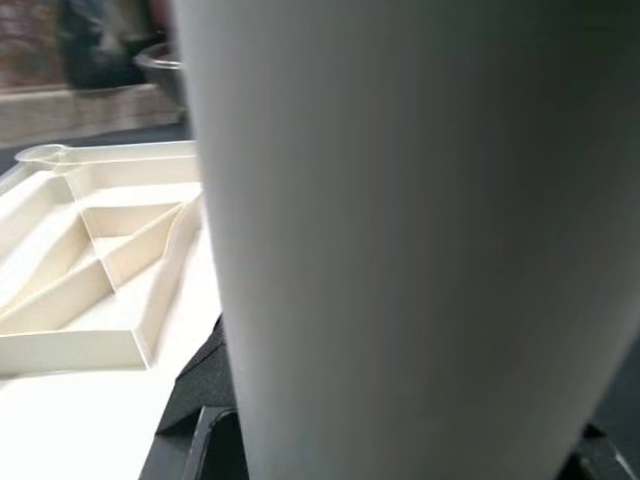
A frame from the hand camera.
Distance of point (445, 109) relative to point (119, 188)? In inches, please. -> The direct distance between point (119, 188) and point (445, 109) works out to 15.1 inches.
Please report the distance between the lens and point (326, 394). In inches, please. -> The z-distance from the camera to point (326, 394) is 2.4 inches.
What is the Euclidean distance between point (511, 242) and point (485, 109)? In inches, please. -> Point (511, 242) and point (485, 109) sit about 0.6 inches from each other.
Given point (119, 188) and point (445, 109), return the one closer to the camera. -> Comparing point (119, 188) and point (445, 109), the smaller distance from the camera belongs to point (445, 109).
Depth to point (328, 248), please. In inches, please. -> The distance between the lens and point (328, 248) is 2.1 inches.
I'd like the distance from the camera to point (511, 242). In inches, please. -> The camera is separated from point (511, 242) by 1.9 inches.
For this image, determine the depth of point (563, 143). In inches, please. -> Measured from the camera, point (563, 143) is 1.8 inches away.
How far apart, point to point, are point (563, 143) and point (326, 394)? In inches, please. -> Going straight from point (563, 143) to point (326, 394) covers 1.8 inches.
